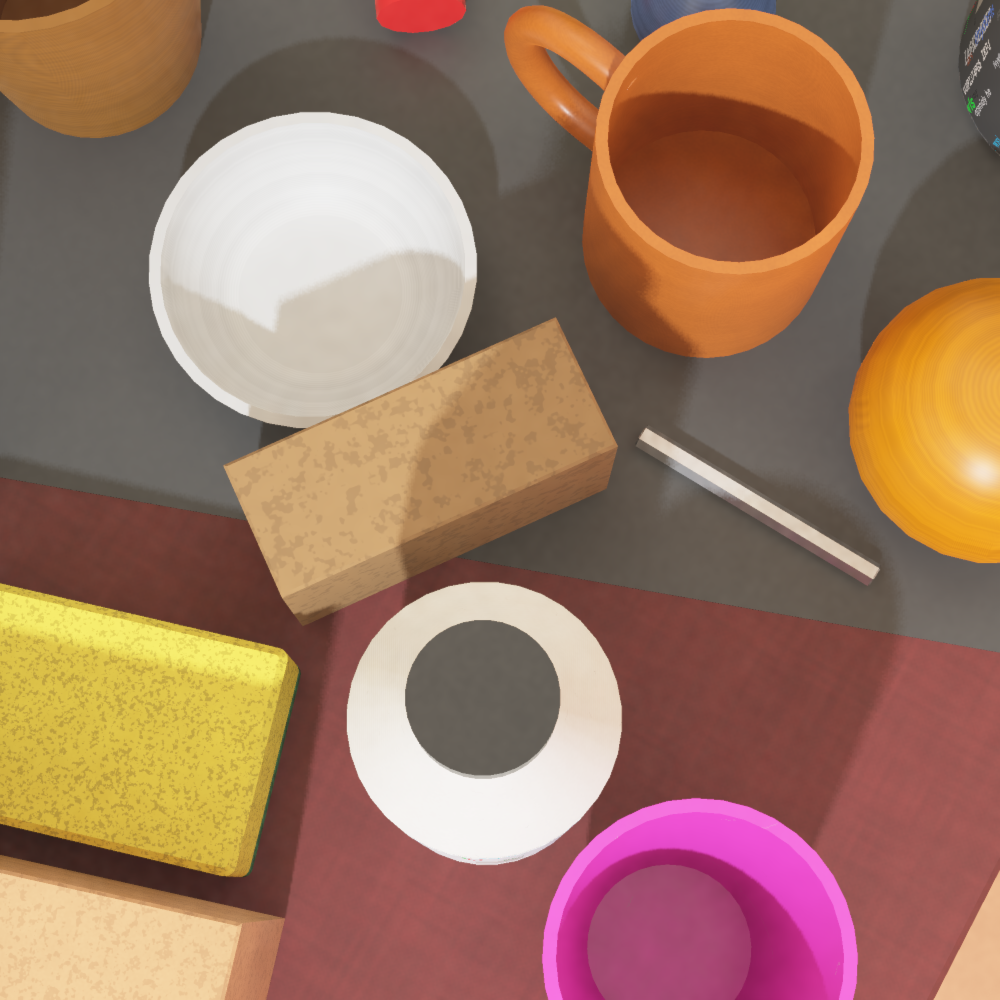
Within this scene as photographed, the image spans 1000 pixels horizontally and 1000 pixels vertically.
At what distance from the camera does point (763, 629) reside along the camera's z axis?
578 millimetres

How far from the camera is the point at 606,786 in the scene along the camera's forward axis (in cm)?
57.1

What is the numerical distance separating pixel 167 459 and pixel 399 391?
0.288ft

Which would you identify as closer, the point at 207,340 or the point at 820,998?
the point at 820,998

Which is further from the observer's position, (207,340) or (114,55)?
(207,340)

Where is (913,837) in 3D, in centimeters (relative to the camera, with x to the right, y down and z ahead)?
(11.0, 8.9, 56.8)

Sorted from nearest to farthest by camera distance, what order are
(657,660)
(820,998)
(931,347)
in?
1. (820,998)
2. (931,347)
3. (657,660)

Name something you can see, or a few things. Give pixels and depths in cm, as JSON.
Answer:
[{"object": "bowl", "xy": [311, 267], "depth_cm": 59.2}]

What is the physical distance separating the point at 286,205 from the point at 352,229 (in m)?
0.019

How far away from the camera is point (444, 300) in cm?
57.9

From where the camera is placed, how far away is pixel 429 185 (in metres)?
0.576

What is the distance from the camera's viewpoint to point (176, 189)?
22.45 inches

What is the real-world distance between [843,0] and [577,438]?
0.171 metres

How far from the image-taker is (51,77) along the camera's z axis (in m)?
0.537

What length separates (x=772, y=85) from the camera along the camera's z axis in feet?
1.826

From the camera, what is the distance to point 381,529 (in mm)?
524

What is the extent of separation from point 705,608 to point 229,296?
0.156 meters

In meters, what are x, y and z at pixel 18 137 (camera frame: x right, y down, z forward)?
(-0.135, -0.102, 0.603)
